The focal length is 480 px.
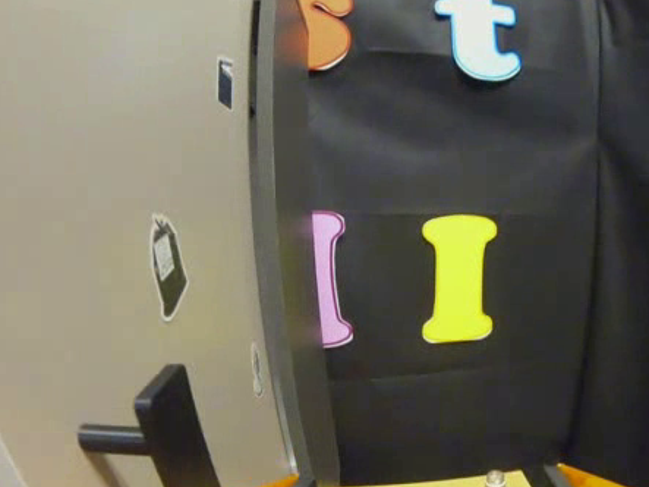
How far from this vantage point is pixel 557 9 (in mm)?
963

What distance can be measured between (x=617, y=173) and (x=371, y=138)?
0.56 m

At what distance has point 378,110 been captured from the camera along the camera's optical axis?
986mm

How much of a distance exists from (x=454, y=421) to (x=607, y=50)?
110.8cm

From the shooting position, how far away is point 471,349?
1.04m

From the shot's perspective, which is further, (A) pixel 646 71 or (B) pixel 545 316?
(B) pixel 545 316

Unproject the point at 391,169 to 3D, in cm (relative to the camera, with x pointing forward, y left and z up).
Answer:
(99.8, -13.8, 18.0)

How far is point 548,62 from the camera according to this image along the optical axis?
0.98 meters

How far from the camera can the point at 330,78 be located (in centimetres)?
97.9

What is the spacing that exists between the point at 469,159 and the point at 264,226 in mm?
691

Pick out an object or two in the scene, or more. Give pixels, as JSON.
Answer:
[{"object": "shoe cabinet door", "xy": [95, 213]}, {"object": "dark handle", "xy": [167, 442]}]

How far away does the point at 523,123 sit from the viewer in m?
0.99

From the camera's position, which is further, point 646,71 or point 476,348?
point 476,348

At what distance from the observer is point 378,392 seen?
1041 millimetres

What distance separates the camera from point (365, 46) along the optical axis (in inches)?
38.22

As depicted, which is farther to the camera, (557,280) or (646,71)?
(557,280)

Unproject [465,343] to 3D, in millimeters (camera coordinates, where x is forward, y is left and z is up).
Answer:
(1037, -316, -263)

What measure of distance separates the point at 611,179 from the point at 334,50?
0.70m
